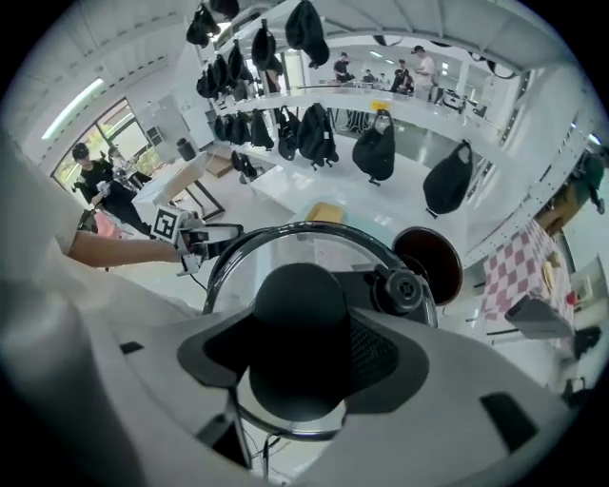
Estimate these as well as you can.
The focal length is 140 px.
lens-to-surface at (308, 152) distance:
0.58 metres
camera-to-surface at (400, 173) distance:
0.71 metres
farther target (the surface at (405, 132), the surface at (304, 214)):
the surface at (405, 132)
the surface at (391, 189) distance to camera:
0.64 metres
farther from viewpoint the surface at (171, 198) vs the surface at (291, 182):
the surface at (291, 182)
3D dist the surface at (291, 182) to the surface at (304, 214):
1.01 metres
